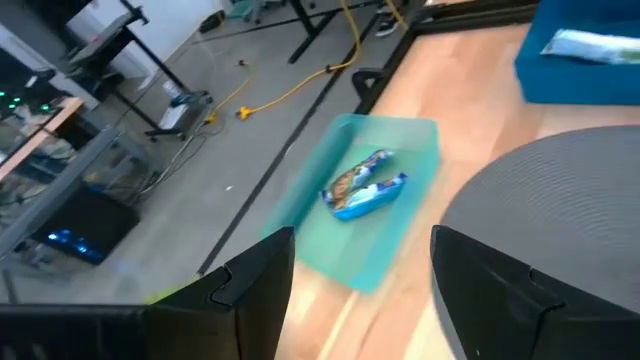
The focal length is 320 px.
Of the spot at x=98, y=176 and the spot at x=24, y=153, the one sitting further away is the spot at x=98, y=176.
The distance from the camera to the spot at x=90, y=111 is 9 feet.
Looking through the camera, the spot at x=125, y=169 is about 11 feet away.
